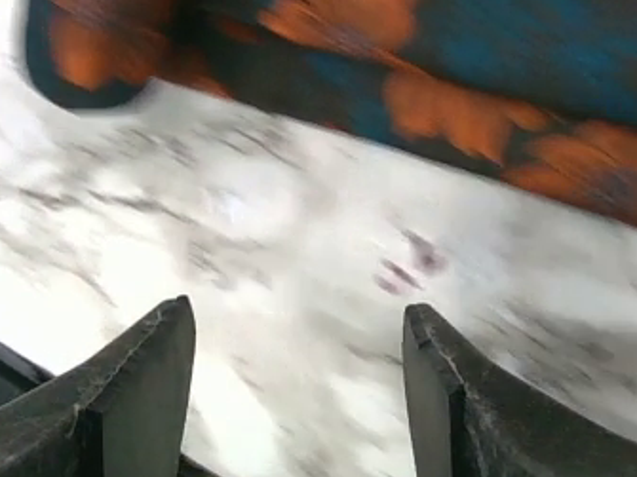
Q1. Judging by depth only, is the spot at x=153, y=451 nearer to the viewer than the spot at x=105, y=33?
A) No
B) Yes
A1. B

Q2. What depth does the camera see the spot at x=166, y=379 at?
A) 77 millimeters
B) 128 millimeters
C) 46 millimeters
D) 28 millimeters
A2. B

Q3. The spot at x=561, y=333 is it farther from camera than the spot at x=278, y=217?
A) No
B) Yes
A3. A

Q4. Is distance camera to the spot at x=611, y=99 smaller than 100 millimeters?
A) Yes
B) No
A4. B

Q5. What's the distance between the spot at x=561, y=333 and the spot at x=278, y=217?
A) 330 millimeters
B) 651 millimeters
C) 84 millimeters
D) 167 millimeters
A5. C

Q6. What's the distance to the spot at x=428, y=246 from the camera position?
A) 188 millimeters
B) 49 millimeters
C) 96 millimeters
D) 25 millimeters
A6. A

